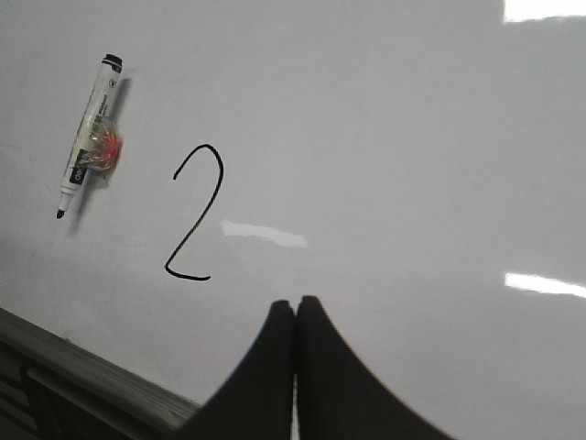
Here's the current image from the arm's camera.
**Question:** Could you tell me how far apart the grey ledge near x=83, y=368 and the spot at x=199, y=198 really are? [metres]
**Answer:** 0.157

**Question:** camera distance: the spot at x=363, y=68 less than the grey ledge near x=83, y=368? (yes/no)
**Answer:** yes

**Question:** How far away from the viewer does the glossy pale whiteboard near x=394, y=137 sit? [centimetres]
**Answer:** 26.0

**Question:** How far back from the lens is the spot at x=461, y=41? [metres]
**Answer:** 0.251

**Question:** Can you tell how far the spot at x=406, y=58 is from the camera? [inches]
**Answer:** 10.5

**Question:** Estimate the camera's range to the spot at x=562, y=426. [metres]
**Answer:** 0.199

